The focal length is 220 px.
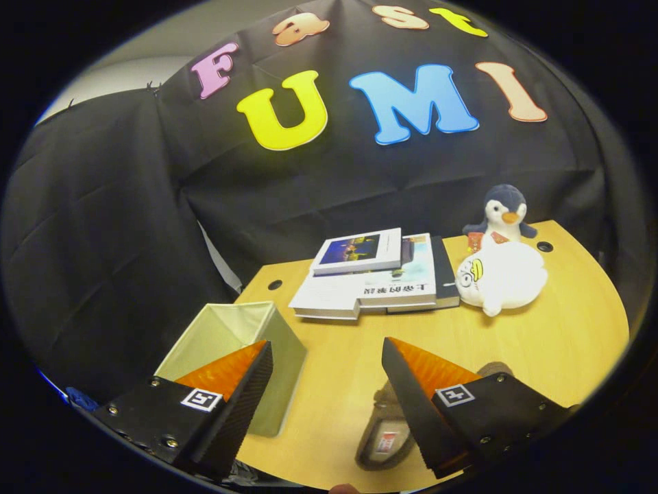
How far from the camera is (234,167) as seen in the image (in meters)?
0.792

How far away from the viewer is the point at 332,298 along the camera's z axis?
1.542 feet

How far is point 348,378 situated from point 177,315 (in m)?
0.858

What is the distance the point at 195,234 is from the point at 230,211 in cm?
25.1

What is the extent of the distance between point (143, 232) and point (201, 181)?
373 mm

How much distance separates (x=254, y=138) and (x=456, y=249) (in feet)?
2.637

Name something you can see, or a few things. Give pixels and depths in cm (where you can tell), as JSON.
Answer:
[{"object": "storage box", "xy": [281, 372], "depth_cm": 32.4}, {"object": "wooden table", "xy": [567, 343]}, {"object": "white plush toy", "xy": [502, 278], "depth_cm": 31.2}, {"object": "penguin toy", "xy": [504, 213], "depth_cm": 36.0}]

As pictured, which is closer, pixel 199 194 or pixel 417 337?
pixel 417 337

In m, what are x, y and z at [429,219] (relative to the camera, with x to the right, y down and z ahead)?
(0.345, -0.112, 0.717)

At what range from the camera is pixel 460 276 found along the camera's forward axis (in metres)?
0.400

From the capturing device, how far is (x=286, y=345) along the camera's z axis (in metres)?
0.363

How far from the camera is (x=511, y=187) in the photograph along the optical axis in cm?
35.3

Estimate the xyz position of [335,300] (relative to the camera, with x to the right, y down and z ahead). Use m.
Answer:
(0.014, 0.129, 0.458)

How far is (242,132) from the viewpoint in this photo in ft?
2.310

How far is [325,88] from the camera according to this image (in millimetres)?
559

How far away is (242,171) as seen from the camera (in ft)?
2.618

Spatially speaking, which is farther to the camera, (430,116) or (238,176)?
(238,176)

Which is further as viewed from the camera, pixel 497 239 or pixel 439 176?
pixel 439 176
